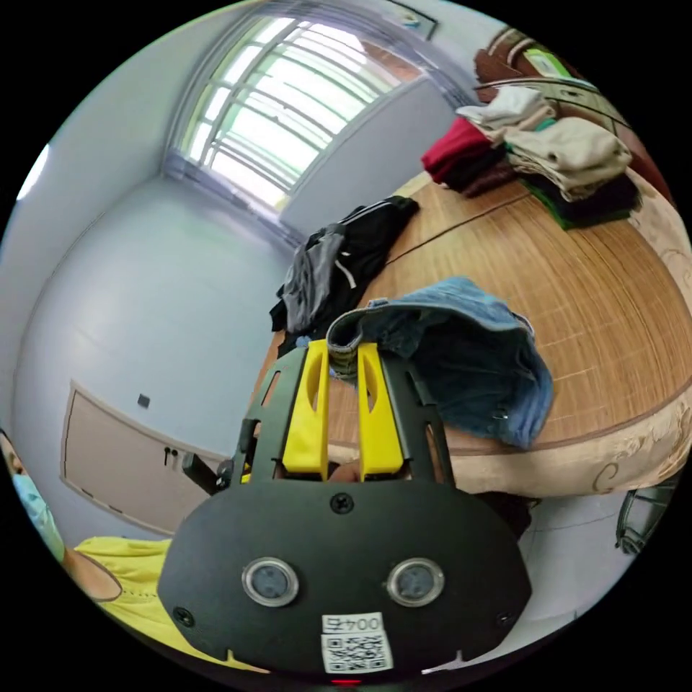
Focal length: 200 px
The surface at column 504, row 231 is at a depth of 39 centimeters.
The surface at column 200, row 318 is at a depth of 154 centimeters.
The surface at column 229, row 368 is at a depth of 165 centimeters.
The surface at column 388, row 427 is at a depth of 7 centimeters.
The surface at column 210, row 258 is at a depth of 163 centimeters.
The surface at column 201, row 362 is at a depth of 149 centimeters.
